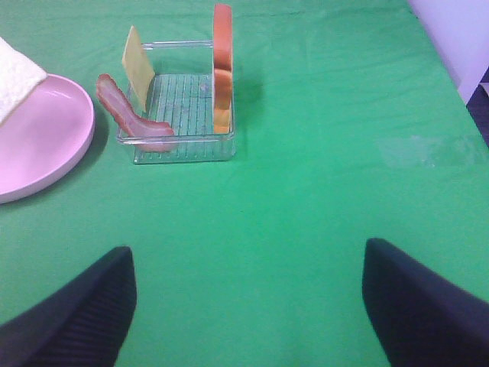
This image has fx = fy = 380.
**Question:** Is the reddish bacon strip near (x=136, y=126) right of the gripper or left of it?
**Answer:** Left.

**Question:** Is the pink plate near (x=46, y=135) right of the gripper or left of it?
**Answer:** Left.

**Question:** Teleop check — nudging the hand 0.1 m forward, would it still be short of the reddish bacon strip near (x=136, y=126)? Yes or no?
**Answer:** Yes.

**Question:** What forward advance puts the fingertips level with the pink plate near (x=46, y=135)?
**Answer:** 14.4 in.

